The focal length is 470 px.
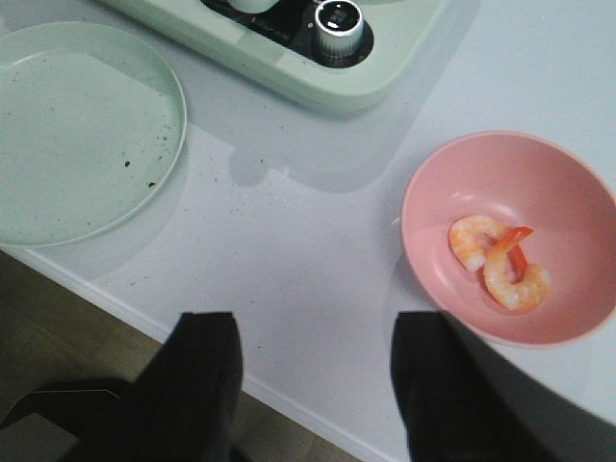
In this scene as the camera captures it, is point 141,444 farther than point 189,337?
No

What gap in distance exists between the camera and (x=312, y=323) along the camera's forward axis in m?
0.305

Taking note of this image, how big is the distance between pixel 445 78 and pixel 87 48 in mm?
286

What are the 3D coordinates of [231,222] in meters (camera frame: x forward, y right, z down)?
(0.331, -0.056, 0.001)

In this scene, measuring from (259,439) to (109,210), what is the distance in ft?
2.503

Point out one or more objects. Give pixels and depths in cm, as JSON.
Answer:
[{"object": "pink bowl", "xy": [577, 192], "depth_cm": 30.0}]

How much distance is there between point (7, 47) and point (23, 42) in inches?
0.48

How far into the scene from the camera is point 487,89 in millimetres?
382

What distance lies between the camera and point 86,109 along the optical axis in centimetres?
35.6

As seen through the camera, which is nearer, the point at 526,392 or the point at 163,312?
the point at 526,392

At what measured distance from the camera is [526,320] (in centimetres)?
29.5

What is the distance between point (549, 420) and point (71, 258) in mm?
313

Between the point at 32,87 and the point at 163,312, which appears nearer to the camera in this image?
the point at 163,312

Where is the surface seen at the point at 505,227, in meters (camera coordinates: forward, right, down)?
(0.324, 0.133, 0.005)

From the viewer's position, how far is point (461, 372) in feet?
0.287

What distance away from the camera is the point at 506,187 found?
0.320 m

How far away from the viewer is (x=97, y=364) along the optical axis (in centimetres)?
99.3

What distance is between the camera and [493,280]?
30.5cm
